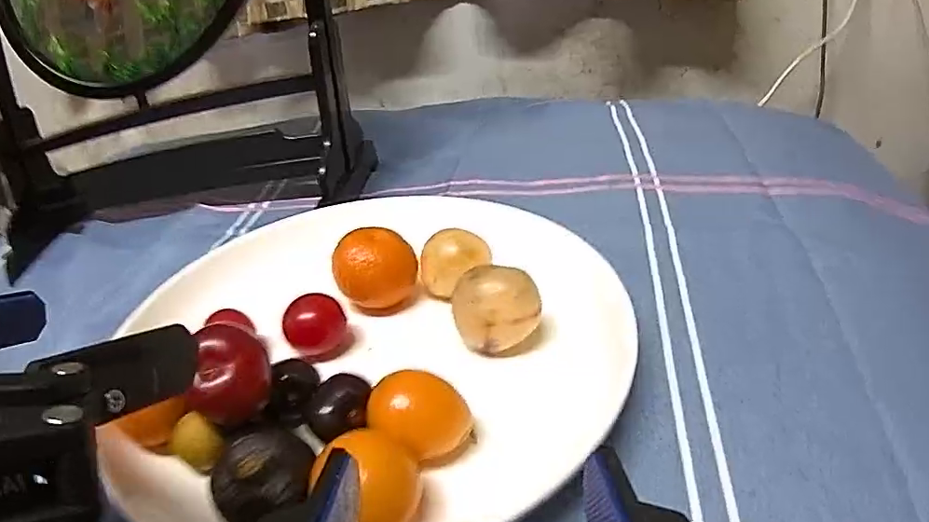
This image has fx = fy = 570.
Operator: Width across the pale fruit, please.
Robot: ~4.0 cm.
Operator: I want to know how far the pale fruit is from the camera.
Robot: ~25.5 cm.
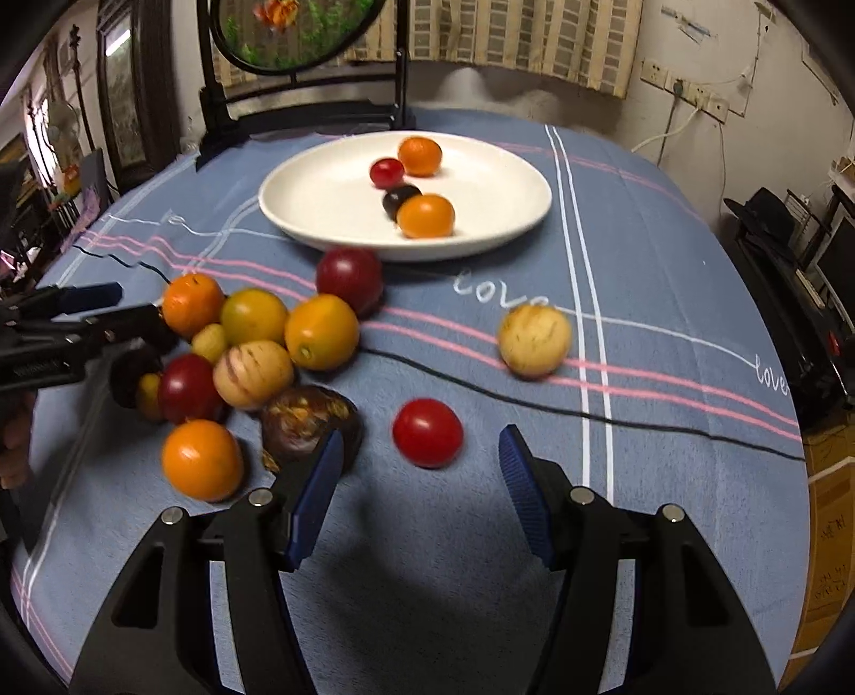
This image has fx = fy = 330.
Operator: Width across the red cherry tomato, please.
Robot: ~3.0 cm.
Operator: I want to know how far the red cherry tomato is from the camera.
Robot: ~12.7 cm.
